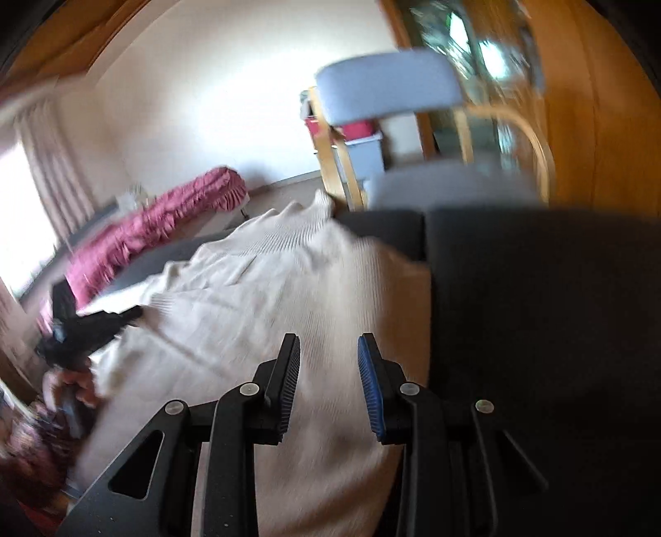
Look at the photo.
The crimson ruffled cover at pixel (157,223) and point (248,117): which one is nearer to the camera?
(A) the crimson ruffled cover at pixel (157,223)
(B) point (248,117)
A
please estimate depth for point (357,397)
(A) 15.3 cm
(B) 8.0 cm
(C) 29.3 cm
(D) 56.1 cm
A
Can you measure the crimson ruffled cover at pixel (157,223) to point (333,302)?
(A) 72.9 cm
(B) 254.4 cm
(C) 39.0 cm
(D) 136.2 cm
D
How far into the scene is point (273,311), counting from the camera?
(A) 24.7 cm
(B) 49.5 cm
A
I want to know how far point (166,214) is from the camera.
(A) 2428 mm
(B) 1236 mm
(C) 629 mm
B
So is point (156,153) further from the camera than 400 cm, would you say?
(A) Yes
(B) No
B
